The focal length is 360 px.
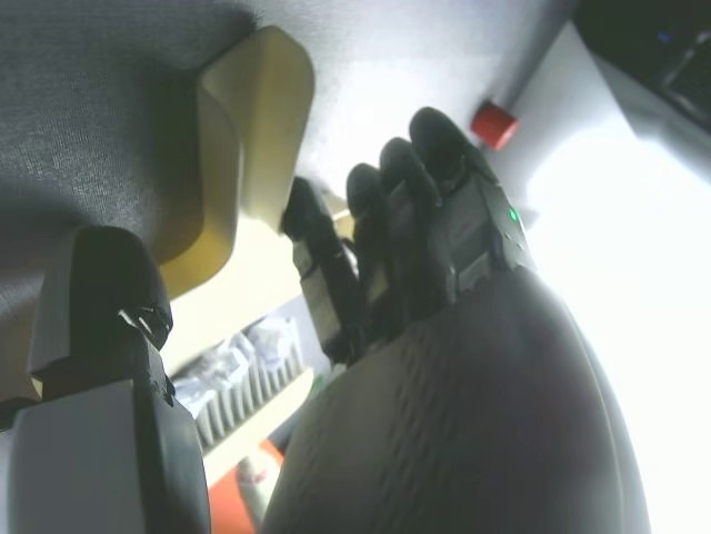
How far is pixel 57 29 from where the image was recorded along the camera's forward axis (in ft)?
0.245

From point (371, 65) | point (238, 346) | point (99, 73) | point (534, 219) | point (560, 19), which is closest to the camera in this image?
point (99, 73)

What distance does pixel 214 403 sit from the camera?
27.7 centimetres

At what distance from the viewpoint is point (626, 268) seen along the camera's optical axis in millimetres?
384

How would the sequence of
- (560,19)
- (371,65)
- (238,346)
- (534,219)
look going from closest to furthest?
(371,65), (238,346), (560,19), (534,219)

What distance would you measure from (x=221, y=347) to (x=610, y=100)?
1.180 ft

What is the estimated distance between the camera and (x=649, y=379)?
0.441m

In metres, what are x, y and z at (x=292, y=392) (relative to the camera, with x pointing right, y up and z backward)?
(-0.083, -0.102, -0.346)

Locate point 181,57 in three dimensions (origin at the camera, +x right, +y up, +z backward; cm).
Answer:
(-5.4, 6.2, -9.9)

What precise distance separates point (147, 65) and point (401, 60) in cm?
12.2

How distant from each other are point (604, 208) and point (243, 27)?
1.192 feet

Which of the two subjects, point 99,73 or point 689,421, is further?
point 689,421

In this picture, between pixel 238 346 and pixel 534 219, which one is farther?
pixel 534 219

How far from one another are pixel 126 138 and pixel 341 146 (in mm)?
106

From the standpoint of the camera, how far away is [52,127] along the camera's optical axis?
8.6 cm

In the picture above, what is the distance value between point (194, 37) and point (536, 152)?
1.155 feet

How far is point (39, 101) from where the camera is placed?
0.081 meters

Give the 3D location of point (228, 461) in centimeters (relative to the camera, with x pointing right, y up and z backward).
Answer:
(-12.5, -14.6, -30.1)

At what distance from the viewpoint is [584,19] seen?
0.338 metres

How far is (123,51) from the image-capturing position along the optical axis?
8.7 centimetres

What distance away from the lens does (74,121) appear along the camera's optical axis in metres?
0.089

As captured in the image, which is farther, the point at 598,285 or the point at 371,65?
the point at 598,285

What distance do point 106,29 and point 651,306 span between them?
1.574 ft
